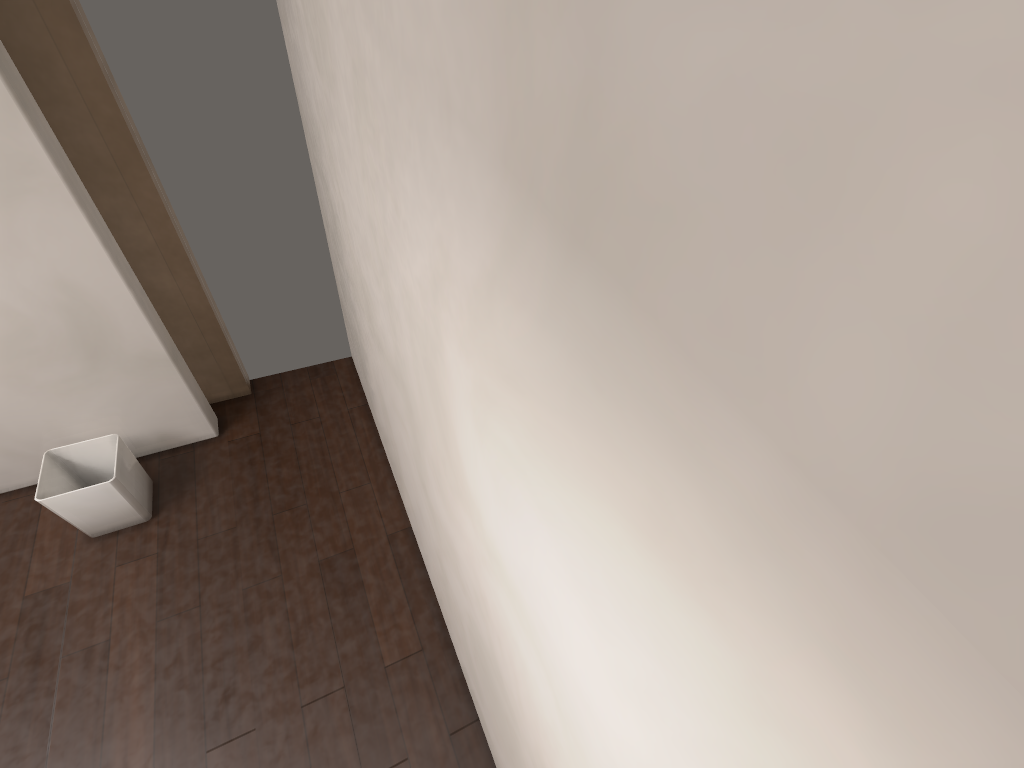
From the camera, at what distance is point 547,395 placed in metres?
0.39

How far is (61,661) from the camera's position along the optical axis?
147.8 cm

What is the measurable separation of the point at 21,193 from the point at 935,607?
1.89 metres

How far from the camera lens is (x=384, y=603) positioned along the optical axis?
168.3 cm

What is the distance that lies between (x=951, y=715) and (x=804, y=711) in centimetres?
7.5

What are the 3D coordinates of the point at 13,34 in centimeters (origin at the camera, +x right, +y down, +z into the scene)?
(-126.6, -88.8, 119.0)

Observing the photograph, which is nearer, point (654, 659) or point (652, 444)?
point (652, 444)

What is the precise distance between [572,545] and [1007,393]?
13.57 inches

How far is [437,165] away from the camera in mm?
495

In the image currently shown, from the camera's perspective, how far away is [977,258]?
4.94 inches

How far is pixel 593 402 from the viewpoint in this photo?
0.33m

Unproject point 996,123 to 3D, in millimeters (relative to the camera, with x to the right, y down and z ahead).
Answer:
(120, -64, 116)

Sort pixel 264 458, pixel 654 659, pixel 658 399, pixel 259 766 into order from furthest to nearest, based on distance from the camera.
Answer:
pixel 264 458 → pixel 259 766 → pixel 654 659 → pixel 658 399

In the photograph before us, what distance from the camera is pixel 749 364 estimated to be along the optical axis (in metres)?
0.20

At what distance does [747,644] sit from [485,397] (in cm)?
36.3

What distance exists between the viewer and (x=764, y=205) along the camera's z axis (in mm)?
176

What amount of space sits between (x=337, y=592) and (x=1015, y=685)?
1.86 m

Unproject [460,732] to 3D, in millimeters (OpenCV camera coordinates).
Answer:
(-159, 1078, 1449)

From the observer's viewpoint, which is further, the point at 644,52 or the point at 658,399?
the point at 658,399

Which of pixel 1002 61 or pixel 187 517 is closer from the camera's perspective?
pixel 1002 61

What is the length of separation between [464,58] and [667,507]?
0.37m

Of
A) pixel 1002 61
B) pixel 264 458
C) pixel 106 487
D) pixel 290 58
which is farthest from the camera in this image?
pixel 264 458

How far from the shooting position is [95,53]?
128.8 cm
